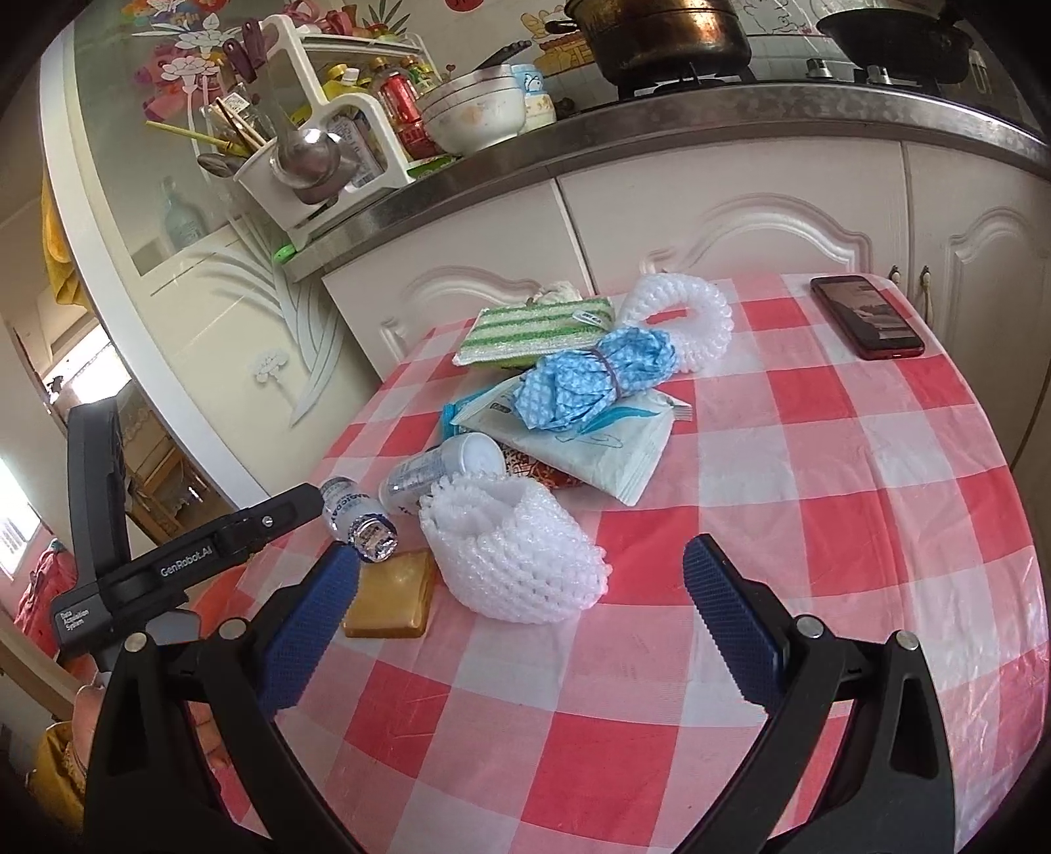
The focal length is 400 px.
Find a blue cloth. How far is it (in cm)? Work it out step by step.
Location: (571, 387)
Edges: (515, 409), (674, 350)
Apparent size = sqrt((674 - 515)**2 + (409 - 350)**2) = 170 px
Physical size ~ 9.8 cm
Depth = focal length * physical size / apparent size = 400 * 9.8 / 170 = 23.1 cm
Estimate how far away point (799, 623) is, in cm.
6.2
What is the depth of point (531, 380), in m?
0.229
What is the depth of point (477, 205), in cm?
42.3
